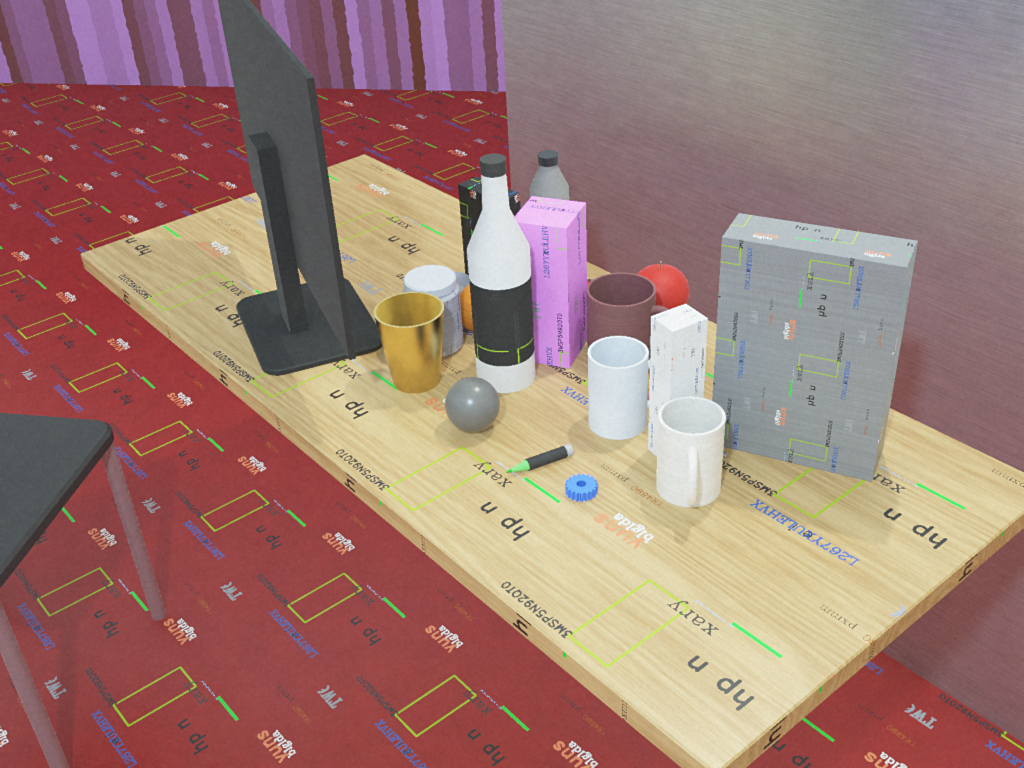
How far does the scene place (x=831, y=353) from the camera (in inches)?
47.36

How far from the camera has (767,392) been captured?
4.149ft

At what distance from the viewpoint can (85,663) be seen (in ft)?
7.101

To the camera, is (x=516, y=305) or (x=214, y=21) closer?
(x=516, y=305)

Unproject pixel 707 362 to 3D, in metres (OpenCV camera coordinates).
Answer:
(0.254, -0.028, 1.482)

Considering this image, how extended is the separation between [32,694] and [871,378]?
1400 mm

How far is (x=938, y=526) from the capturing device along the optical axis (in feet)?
3.944

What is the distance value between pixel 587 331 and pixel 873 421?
0.403m

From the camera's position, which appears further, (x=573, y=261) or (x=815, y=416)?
(x=573, y=261)

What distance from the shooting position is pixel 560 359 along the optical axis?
1483 mm

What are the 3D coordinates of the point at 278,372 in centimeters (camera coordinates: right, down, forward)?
(-30.7, -1.5, 150.0)

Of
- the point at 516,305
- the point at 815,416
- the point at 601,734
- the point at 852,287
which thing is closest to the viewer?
the point at 852,287

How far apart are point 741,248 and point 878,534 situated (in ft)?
1.092

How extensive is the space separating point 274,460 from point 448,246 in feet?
3.476

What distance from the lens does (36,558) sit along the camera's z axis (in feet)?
7.934

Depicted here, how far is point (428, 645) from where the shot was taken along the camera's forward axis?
2160 mm

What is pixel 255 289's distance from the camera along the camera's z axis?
1704 mm
